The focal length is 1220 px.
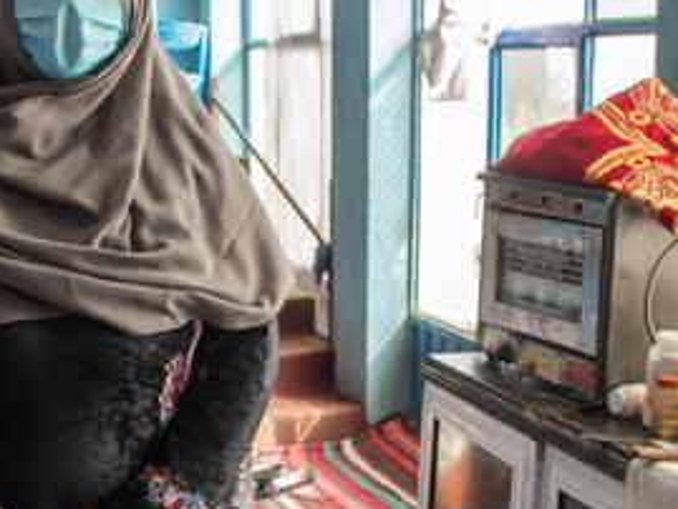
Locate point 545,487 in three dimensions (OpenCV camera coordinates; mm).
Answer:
(373, 422, 2218)

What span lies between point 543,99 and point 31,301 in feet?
9.26

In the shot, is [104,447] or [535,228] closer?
[104,447]

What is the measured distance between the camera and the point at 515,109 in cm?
405

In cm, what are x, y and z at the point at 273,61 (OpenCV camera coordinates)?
(-32, -92, 588)

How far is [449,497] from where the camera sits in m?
2.61

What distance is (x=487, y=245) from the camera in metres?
2.55

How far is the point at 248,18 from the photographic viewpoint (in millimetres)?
6308

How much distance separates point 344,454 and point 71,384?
325 centimetres

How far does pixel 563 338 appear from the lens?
7.60 ft

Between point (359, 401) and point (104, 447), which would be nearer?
point (104, 447)

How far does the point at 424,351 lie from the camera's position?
4526 mm

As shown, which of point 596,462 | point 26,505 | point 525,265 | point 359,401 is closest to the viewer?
point 26,505

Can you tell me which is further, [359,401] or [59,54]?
[359,401]

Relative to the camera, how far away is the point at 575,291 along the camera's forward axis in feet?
7.43

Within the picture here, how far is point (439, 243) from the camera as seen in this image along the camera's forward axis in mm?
4528

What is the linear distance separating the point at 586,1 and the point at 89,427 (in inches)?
105

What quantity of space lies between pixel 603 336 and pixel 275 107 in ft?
12.6

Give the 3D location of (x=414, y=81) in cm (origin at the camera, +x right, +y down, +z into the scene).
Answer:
(28, -63, 451)

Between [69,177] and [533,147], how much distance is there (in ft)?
4.14

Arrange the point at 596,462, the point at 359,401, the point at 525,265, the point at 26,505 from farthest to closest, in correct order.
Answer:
the point at 359,401, the point at 525,265, the point at 596,462, the point at 26,505

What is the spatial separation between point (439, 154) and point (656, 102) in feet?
7.02

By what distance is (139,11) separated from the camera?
1.41 metres
